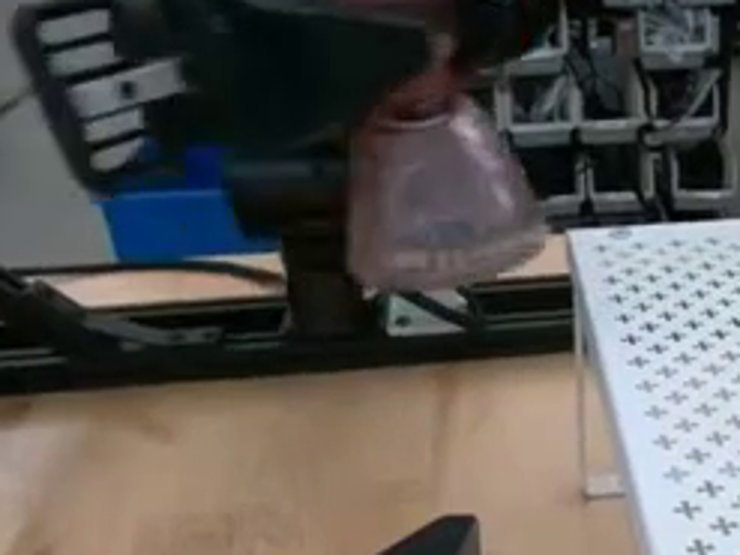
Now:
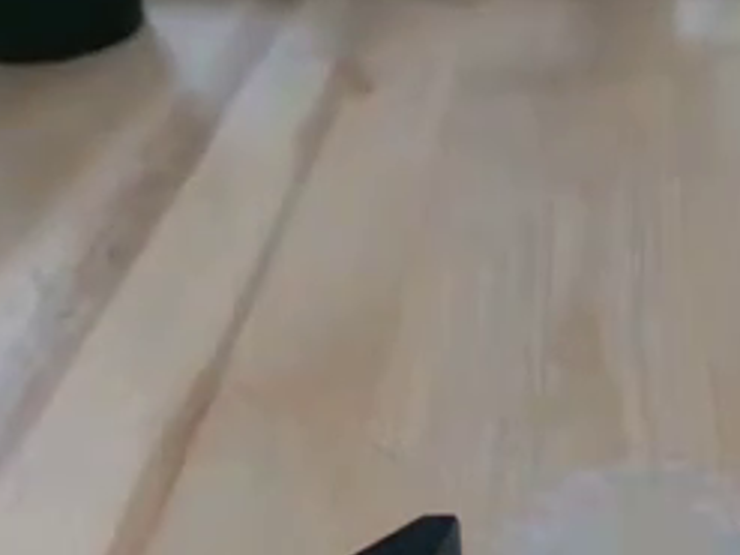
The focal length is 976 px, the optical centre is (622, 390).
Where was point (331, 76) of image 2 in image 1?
[13, 542]
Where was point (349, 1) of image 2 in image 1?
[59, 433]
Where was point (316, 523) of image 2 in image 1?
out of view
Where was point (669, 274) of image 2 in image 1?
out of view
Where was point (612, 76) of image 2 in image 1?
[280, 532]
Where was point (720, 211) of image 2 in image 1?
out of view
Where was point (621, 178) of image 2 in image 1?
out of view
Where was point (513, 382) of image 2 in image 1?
out of view
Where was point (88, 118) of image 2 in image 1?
out of view
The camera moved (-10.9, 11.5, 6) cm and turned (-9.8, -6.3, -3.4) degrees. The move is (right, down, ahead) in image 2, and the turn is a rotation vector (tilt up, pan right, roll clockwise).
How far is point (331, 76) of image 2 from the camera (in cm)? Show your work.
Same point in image 1: (13, 542)
Lens distortion: small
Without the rotation = (13, 542) rotated by (9.8, 6.3, 3.4) degrees = (155, 339)
Disparity in y = 339 - 76 = 263 px
Pixels from centre = 339 - 390 = -51 px
Depth = (focal length * move down - pixels from centre * move ahead) / disparity = (976 * 11.5 - (-51) * 6) / 263 = (11224 - (-306)) / 263 = 11530 / 263 = 43.8 cm
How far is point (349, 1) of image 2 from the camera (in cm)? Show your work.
Same point in image 1: (59, 433)
Lens distortion: small
Without the rotation = (59, 433) rotated by (9.8, 6.3, 3.4) degrees = (193, 238)
Disparity in y = 238 - 1 = 237 px
Pixels from centre = 238 - 390 = -152 px
Depth = (focal length * move down - pixels from centre * move ahead) / disparity = (976 * 11.5 - (-152) * 6) / 237 = (11224 - (-912)) / 237 = 12136 / 237 = 51.2 cm
